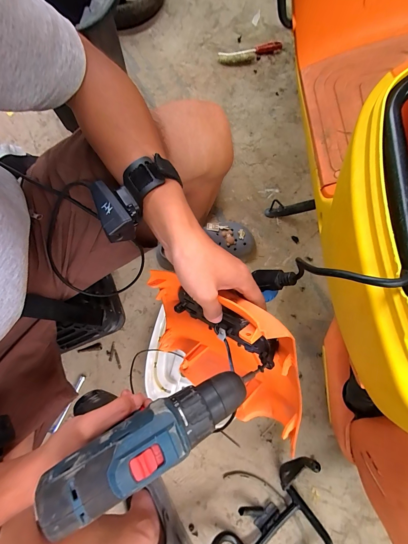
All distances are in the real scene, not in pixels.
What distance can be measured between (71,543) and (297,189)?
869 millimetres

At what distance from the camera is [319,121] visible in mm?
558

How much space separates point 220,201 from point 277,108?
34.9cm

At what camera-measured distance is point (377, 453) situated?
367 millimetres

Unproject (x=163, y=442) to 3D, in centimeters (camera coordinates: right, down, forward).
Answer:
(-3.2, 13.5, 20.3)

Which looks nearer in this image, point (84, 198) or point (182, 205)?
point (182, 205)

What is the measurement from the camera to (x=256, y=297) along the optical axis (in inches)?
11.35

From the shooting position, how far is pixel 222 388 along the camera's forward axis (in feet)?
0.81

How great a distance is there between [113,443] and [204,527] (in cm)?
59.6

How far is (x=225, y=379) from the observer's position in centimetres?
25.1

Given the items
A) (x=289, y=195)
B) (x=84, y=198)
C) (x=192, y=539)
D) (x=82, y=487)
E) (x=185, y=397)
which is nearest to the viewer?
(x=82, y=487)

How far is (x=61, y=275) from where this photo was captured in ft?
1.40

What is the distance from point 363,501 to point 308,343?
36.7 centimetres

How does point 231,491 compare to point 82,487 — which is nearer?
point 82,487

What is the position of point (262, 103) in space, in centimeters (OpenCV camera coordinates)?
(18.2, -52.2, 80.1)

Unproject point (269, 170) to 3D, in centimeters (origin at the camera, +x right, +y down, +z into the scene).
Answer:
(19.8, -30.5, 77.6)

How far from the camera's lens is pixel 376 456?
14.49 inches

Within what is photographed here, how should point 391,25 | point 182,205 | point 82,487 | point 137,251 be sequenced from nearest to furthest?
point 82,487 → point 182,205 → point 137,251 → point 391,25

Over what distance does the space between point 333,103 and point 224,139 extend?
390 mm

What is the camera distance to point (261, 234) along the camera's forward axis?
29.53 inches

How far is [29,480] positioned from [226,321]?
0.776 feet

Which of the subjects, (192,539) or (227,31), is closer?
(192,539)

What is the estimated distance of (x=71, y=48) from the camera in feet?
0.83
